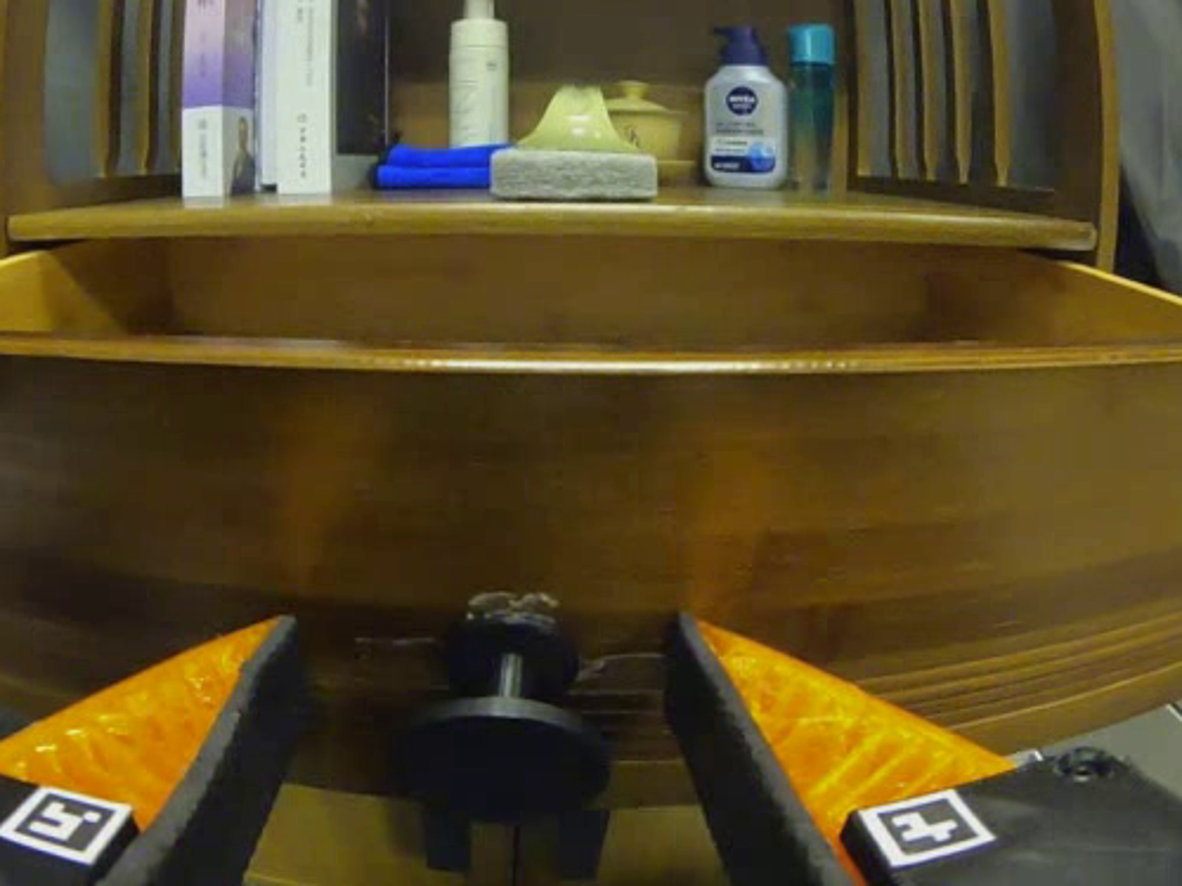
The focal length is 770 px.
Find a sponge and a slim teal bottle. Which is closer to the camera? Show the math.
Sponge: at (535, 173), depth ≈ 31.4 cm
Slim teal bottle: at (807, 31), depth ≈ 49.2 cm
Compare the depths: 31.4 < 49.2
Answer: sponge
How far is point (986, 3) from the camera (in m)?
0.343
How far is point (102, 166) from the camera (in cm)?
42.1
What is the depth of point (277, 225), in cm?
31.1
